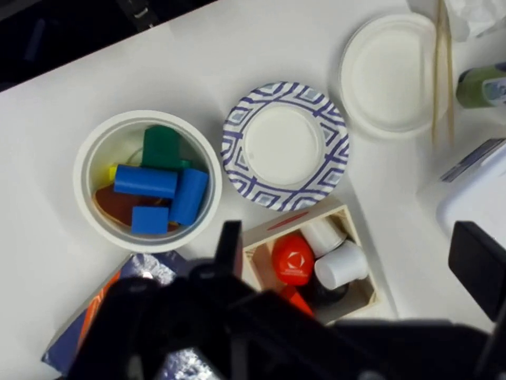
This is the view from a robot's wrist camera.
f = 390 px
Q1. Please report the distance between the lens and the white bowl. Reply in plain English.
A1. Seen from the camera, the white bowl lies at a depth of 0.404 metres.

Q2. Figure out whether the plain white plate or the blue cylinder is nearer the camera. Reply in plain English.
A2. When the blue cylinder and the plain white plate are compared by distance to the camera, the closer is the blue cylinder.

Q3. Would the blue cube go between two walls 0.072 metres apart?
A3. yes

